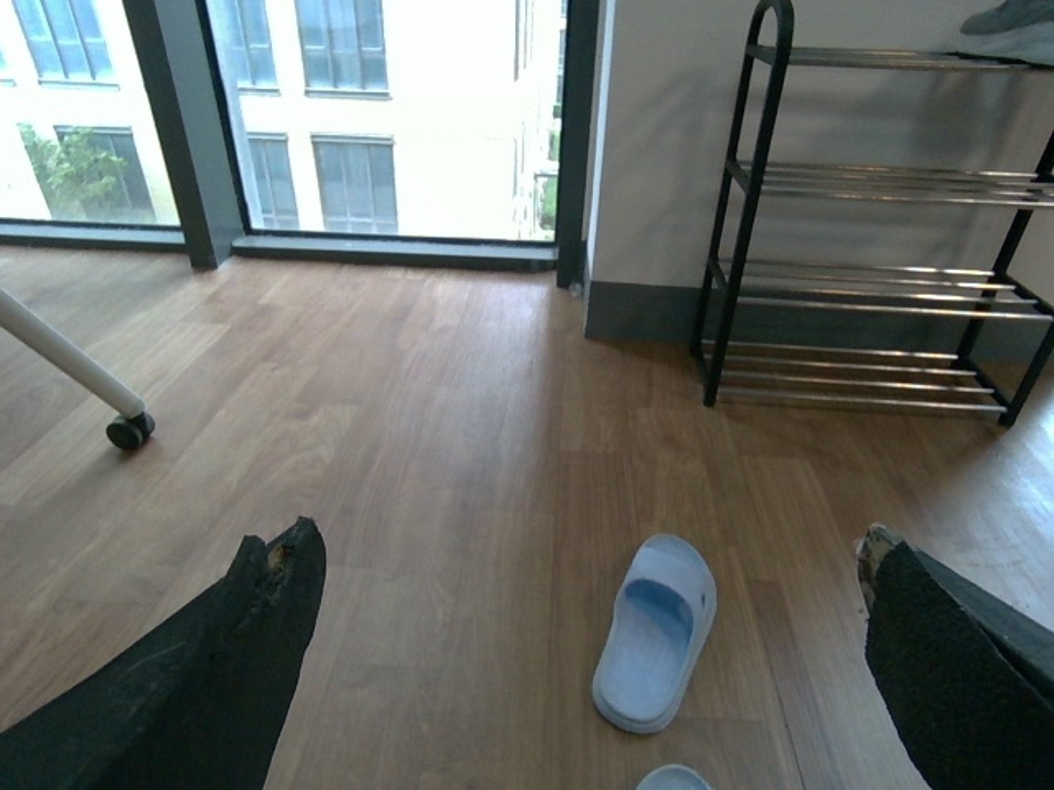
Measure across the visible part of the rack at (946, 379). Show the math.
Physical size: about 50.5 cm
Edge pixels: (719, 197), (1013, 252)
Apparent size = sqrt((1013 - 719)^2 + (252 - 197)^2) = 299 px
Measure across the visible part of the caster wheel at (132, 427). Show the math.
Physical size: about 6.2 cm
Edge pixels: (116, 444), (147, 413)
Apparent size = sqrt((147 - 116)^2 + (444 - 413)^2) = 44 px
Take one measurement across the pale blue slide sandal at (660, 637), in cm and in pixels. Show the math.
Physical size: about 8.8 cm
Edge pixels: (613, 618), (698, 652)
Apparent size = sqrt((698 - 613)^2 + (652 - 618)^2) = 92 px
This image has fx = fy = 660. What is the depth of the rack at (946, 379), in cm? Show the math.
Distance = focal length * physical size / apparent size = 660 * 50.5 / 299 = 111.5 cm
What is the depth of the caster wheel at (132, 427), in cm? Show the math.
Distance = focal length * physical size / apparent size = 660 * 6.2 / 44 = 93.0 cm
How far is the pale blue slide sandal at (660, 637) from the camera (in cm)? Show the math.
Distance = focal length * physical size / apparent size = 660 * 8.8 / 92 = 63.1 cm
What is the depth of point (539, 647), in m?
0.682
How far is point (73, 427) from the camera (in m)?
1.002
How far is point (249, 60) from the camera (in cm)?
162.7
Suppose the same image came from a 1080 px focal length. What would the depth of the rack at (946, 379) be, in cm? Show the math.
Distance = focal length * physical size / apparent size = 1080 * 50.5 / 299 = 182.4 cm
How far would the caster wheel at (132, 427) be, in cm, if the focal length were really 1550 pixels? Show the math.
Distance = focal length * physical size / apparent size = 1550 * 6.2 / 44 = 218.4 cm
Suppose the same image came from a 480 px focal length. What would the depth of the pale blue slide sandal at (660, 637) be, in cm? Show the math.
Distance = focal length * physical size / apparent size = 480 * 8.8 / 92 = 45.9 cm
